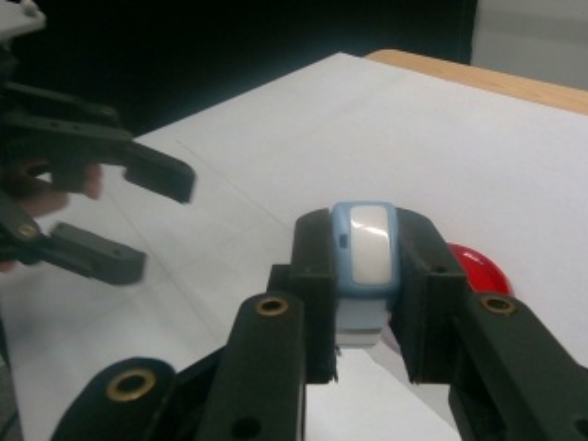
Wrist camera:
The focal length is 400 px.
> Need to know how much deeper point (368,190) is than the red dish located at (480,267). Give it in millimetres. A rough figure will do. Format: JSON
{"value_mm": 102}
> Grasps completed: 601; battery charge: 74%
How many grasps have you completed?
601 grasps
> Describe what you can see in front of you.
Dark gripper jaws hold a small light-blue and white object above a white surface, with a shiny red rounded object partly hidden behind the right jaw. Another dark gripper reaches in from the left, with part of a person's hand beside it. The background is mostly black, with a wood-coloured edge at the upper right.
> Which sits further from the lens, point (304,96) or point (217,41)? Format: JSON
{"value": "point (217,41)"}
> Estimate the camera's range to point (438,401). Give it in millimetres. A rough figure will do. Format: JSON
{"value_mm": 193}
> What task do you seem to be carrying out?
Picking up or moving a small object
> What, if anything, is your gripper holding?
A small light-blue and white object
